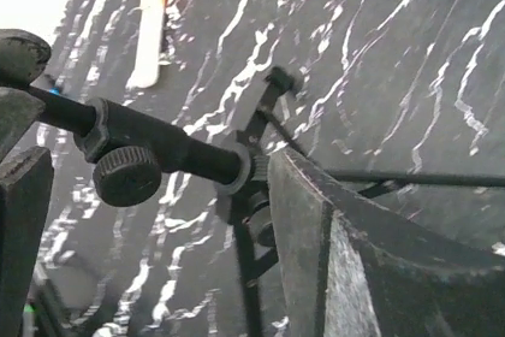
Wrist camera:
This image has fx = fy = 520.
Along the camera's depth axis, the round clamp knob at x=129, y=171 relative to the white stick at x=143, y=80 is closer.
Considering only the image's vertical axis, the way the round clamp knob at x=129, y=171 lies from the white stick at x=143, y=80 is down.
